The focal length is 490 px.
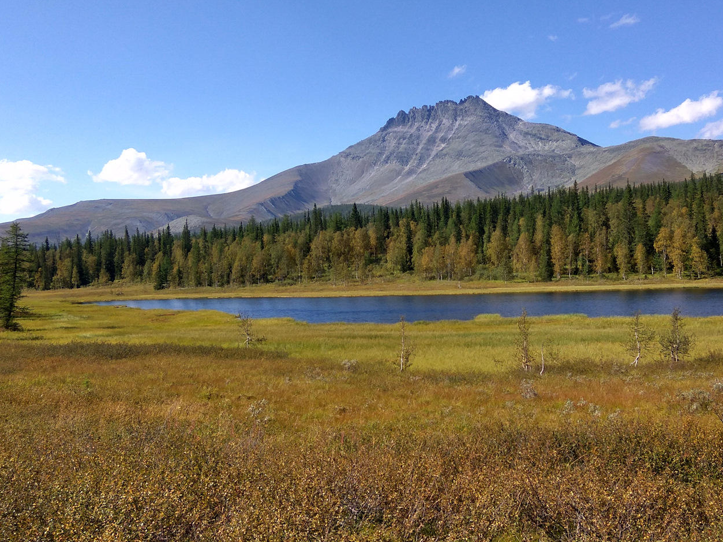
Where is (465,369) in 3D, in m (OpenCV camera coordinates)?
(6.34, 5.90, 29.62)

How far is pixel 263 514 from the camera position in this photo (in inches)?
244

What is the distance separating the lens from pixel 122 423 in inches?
503

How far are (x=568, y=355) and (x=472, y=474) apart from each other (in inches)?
1130

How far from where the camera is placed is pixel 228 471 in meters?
7.95

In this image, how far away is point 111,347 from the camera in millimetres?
35216

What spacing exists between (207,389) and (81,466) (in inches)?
507

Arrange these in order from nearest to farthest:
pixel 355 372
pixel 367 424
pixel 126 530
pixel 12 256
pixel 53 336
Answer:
pixel 126 530 < pixel 367 424 < pixel 355 372 < pixel 53 336 < pixel 12 256

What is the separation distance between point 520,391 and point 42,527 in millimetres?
17679

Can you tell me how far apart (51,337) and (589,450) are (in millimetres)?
56097

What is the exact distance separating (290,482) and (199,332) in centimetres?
5018

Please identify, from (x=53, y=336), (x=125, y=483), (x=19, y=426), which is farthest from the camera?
(x=53, y=336)

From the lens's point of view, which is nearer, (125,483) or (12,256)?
(125,483)

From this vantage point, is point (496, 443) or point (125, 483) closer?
point (125, 483)

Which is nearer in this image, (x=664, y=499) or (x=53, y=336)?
(x=664, y=499)

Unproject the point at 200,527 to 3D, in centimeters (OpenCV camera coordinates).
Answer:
(-209, 336, 671)

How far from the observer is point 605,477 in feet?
25.0

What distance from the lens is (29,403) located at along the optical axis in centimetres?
1682

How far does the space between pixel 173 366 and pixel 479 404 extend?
686 inches

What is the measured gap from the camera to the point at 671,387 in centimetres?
2069

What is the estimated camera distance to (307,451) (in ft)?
32.2

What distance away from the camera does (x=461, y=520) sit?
6645 millimetres

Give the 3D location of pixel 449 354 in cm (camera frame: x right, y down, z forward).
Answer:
(654, 605, 3583)
